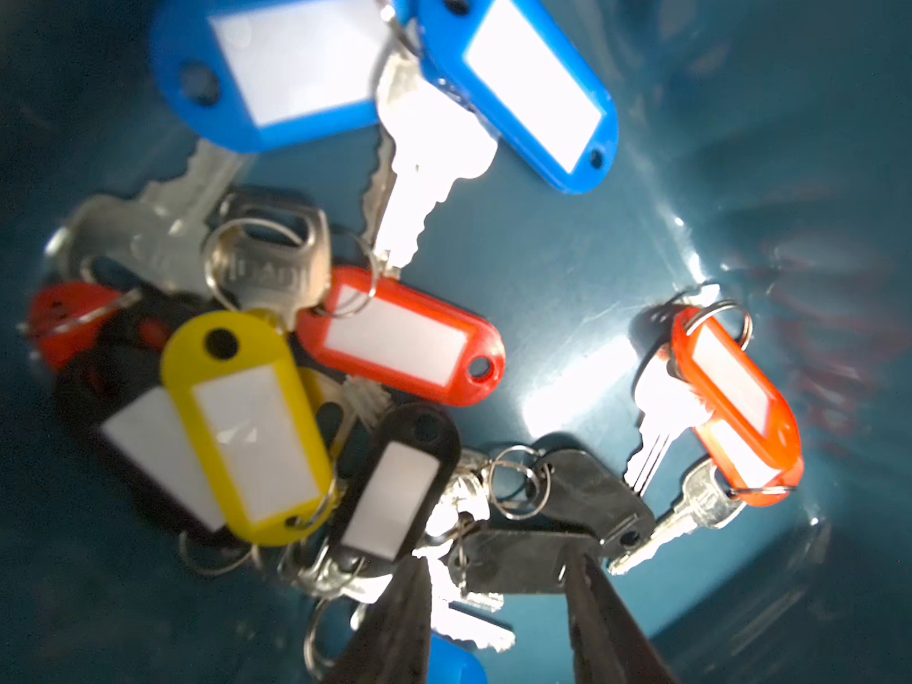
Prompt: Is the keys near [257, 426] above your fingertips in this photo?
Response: Yes.

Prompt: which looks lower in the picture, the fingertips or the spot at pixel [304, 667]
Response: In the picture, the spot at pixel [304, 667] appears lower than the fingertips.

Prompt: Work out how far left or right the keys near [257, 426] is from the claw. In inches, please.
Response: That's 2.0 inches left.

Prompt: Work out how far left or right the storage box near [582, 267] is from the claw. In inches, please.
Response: That's 0.8 inches right.

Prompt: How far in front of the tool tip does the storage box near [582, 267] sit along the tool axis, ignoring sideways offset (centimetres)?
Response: Around 3.1 centimetres forward.

